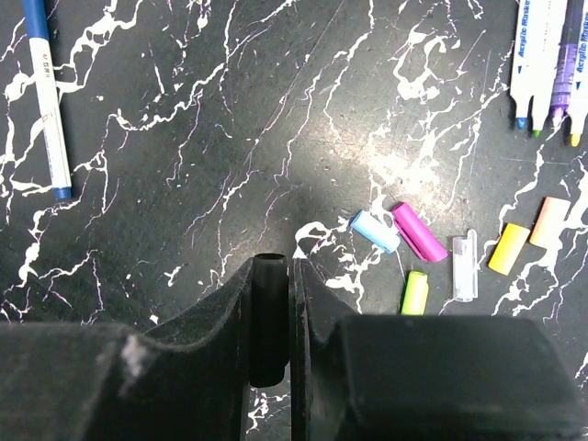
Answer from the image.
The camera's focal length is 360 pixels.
If the blue cap at <384, 236> were dragged vertically to the bottom of the photo, would the bottom-left quarter contain it?
Options: no | yes
no
Someone facing the camera is told to glance toward the pink clip. With 12 o'clock straight ahead, should they glance nearer 3 o'clock or 9 o'clock?
Options: 9 o'clock | 3 o'clock
9 o'clock
